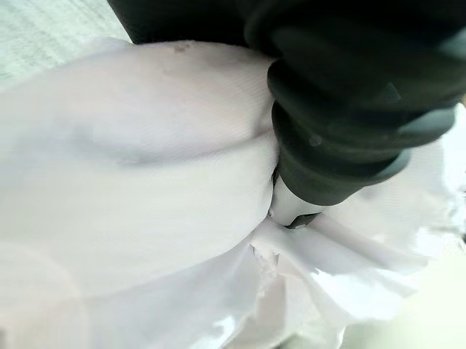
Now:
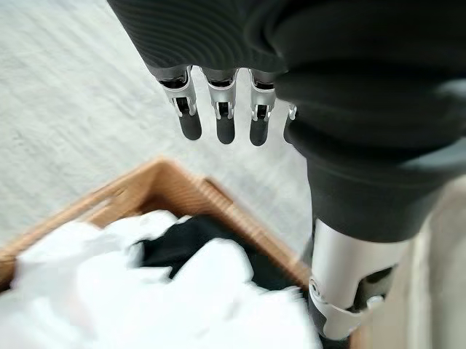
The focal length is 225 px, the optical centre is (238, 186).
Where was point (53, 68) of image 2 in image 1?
out of view
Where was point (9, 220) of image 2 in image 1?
out of view
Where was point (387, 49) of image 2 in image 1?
on the gripper
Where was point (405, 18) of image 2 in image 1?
on the gripper
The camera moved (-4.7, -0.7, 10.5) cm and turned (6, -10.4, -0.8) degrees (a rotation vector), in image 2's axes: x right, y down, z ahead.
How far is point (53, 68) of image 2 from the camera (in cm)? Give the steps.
In image 1: out of view, so can't triangulate
Depth by eye ≈ 62.0 cm
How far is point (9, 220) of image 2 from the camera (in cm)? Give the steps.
In image 1: out of view, so can't triangulate
Depth by eye ≈ 40.1 cm
